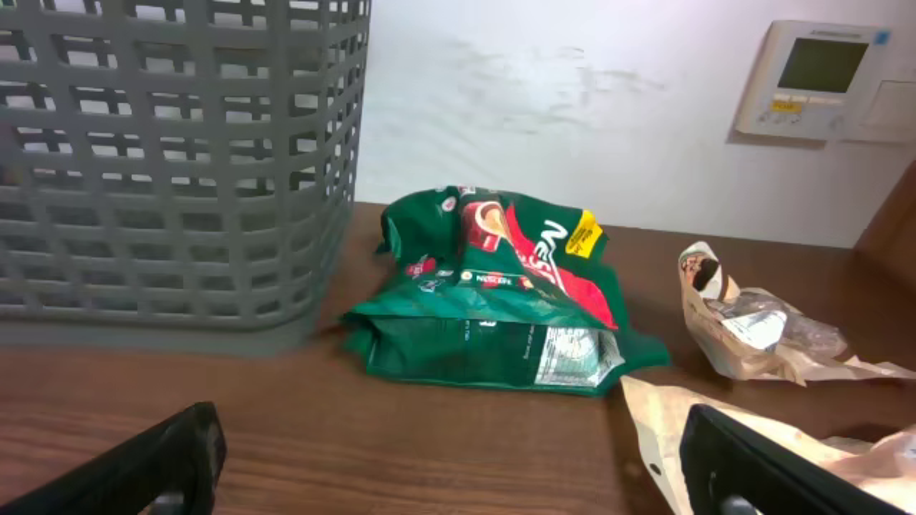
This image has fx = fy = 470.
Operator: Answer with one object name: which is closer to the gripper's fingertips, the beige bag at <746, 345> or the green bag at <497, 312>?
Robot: green bag
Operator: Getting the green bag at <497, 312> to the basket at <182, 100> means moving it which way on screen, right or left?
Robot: left
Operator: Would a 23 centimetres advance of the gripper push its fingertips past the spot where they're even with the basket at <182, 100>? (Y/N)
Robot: Y
